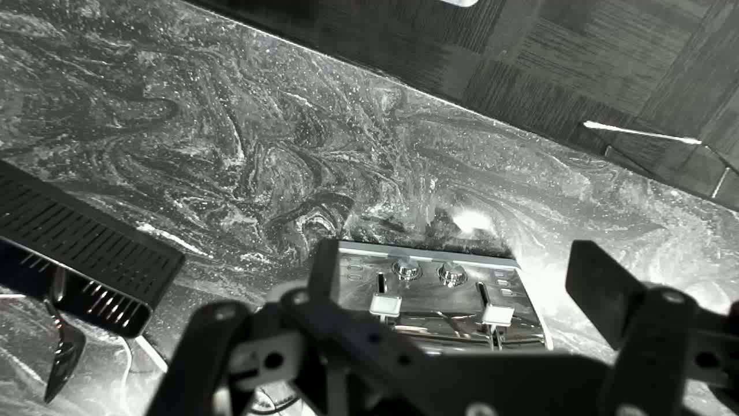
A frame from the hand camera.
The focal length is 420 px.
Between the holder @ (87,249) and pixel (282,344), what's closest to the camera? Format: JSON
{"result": "pixel (282,344)"}
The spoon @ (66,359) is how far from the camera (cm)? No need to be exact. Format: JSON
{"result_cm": 44}
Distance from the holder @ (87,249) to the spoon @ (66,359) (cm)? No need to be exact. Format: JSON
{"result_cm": 12}
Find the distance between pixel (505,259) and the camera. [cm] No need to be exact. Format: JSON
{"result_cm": 59}
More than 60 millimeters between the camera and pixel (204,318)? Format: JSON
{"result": true}
